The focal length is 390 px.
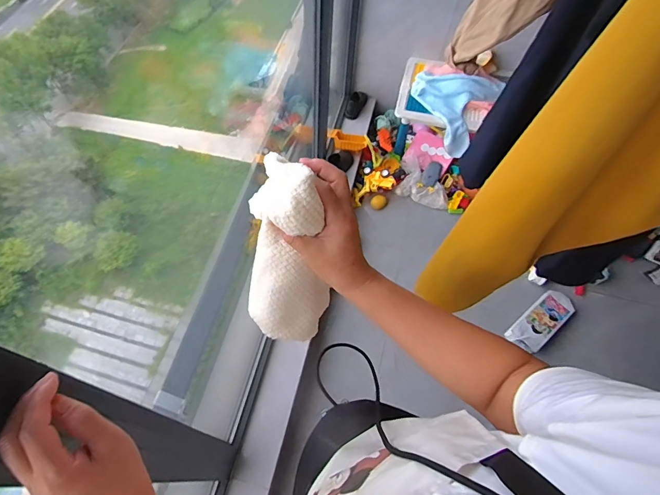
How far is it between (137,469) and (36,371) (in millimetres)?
116

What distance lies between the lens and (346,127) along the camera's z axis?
2.054m

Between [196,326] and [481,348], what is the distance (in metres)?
1.088

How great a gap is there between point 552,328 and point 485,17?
1.190m

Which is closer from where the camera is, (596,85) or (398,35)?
(596,85)

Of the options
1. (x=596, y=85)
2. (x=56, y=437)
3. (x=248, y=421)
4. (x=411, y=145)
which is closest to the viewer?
(x=56, y=437)

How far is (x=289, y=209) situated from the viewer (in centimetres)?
37.3

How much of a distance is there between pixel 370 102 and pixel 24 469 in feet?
6.757

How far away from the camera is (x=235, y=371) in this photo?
1336 millimetres

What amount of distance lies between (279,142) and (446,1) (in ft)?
2.942

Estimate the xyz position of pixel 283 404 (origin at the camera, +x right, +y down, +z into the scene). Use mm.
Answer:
(-163, 535, 1328)

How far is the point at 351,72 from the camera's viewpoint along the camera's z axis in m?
1.911

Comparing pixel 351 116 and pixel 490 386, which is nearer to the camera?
pixel 490 386

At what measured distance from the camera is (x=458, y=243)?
0.494m

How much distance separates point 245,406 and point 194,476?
254 mm

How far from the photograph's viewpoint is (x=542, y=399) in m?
0.322

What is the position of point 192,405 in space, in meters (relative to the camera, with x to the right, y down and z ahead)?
(-0.442, 0.505, 1.215)

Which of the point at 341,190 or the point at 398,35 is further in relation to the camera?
the point at 398,35

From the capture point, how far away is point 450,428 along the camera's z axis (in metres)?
0.349

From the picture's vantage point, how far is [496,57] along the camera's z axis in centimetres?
178.3

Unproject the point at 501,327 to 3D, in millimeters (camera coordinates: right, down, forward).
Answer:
(673, 318, 1649)

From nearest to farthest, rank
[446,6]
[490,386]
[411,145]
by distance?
[490,386], [446,6], [411,145]

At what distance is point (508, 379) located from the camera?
0.412 metres
